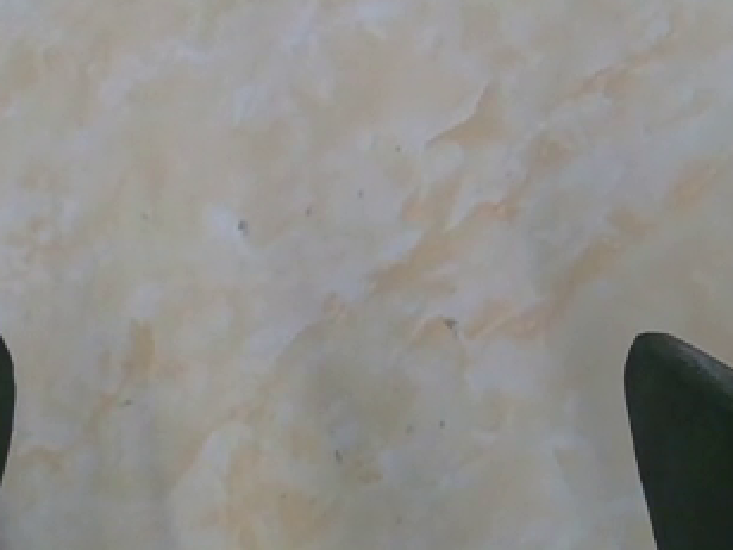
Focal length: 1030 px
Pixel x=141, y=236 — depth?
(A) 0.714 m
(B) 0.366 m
(B) 0.366 m
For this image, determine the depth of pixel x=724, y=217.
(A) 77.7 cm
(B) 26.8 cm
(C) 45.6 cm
(B) 26.8 cm
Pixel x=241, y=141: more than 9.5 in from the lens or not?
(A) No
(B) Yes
(B) Yes
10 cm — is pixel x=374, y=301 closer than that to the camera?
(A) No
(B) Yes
(A) No
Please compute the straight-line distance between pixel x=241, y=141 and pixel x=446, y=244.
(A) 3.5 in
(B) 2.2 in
(A) 3.5 in
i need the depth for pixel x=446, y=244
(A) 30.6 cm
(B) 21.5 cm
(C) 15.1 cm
(A) 30.6 cm
